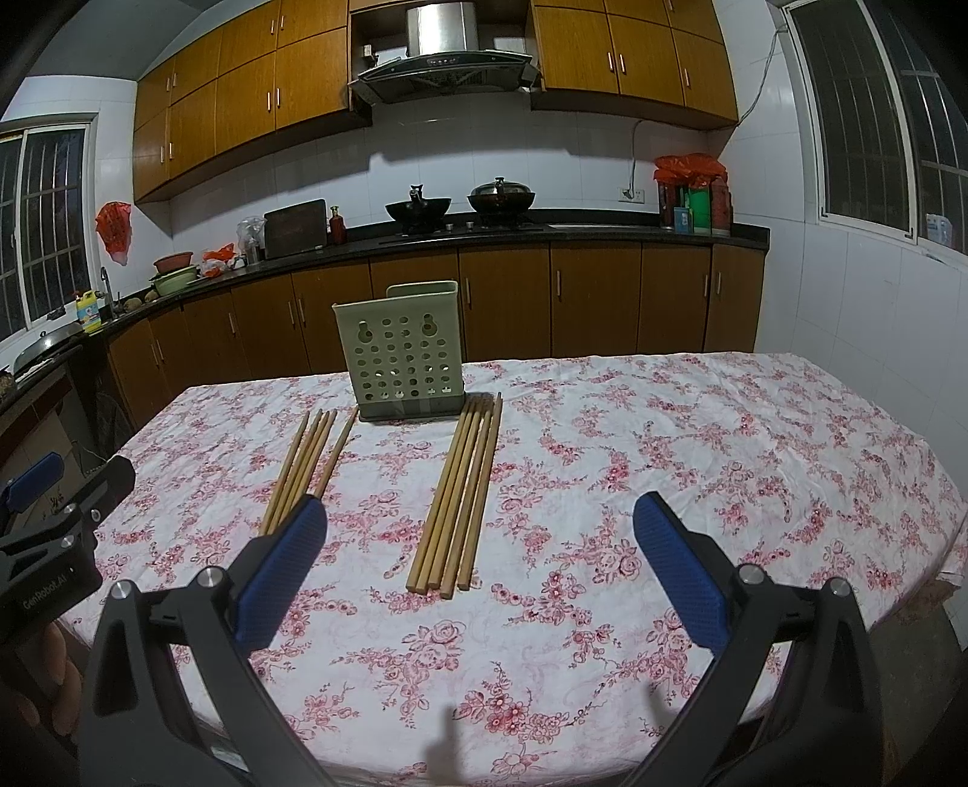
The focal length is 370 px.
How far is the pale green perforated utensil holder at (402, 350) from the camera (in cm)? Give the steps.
Real span ≈ 12.8 cm
Opposite edges: (345, 356), (461, 347)
Span in the image = sqrt((461 - 345)^2 + (356 - 347)^2) = 116 px
Depth = focal length * real span / span in the image = 370 * 12.8 / 116 = 40.8 cm
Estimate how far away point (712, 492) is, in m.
0.271
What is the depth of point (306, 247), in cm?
183.4
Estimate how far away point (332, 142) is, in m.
1.629
